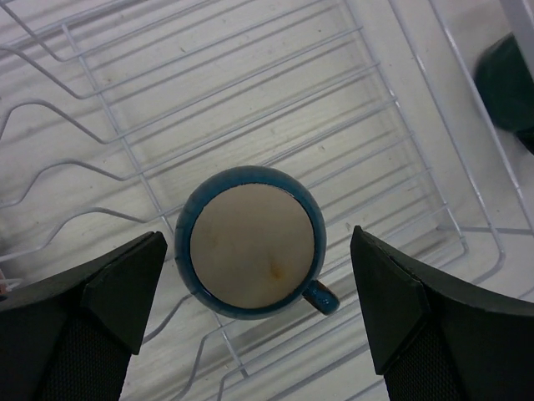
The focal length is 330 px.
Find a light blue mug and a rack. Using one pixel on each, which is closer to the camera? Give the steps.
Light blue mug: pixel (251, 240), depth ≈ 15.9 cm
Rack: pixel (162, 95), depth ≈ 24.2 cm
Comparison: 15.9 < 24.2
Closer: light blue mug
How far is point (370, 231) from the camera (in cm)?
26.1
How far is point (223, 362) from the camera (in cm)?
24.7
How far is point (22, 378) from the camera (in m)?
0.069
